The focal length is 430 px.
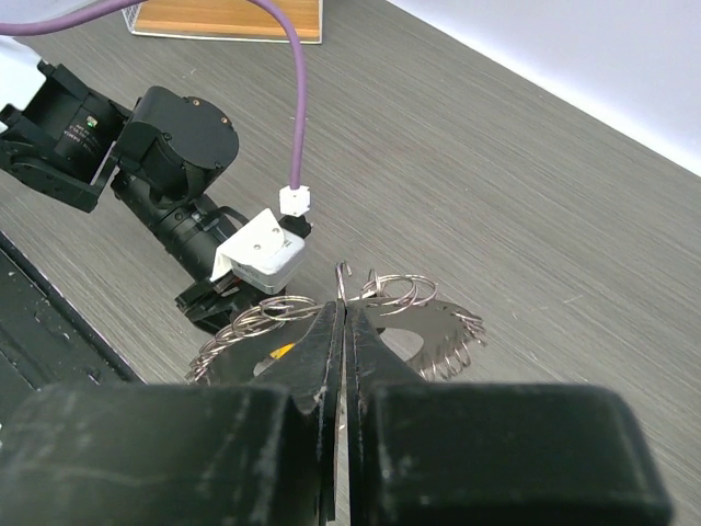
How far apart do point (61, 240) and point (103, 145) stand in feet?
0.769

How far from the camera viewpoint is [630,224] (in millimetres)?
574

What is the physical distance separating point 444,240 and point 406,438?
515mm

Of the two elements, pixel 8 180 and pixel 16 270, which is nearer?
pixel 16 270

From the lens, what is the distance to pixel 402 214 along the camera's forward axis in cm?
54.6

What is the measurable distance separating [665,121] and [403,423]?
2.601 ft

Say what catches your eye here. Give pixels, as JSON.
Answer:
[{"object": "keyring", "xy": [411, 294]}]

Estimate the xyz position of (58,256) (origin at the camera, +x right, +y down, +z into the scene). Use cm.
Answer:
(-33.1, -0.6, 47.9)

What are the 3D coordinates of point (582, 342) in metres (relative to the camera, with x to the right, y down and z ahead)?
(0.261, 0.091, 0.483)

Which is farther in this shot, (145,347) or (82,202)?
(145,347)

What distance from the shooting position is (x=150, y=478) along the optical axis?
0.030 m

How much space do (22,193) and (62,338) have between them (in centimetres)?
20.8

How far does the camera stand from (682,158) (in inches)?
25.17

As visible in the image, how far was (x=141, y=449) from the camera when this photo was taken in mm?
31

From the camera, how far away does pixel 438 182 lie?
578 millimetres

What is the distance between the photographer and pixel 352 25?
72.8 cm

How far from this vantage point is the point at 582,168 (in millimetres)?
615

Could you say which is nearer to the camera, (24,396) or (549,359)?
(24,396)
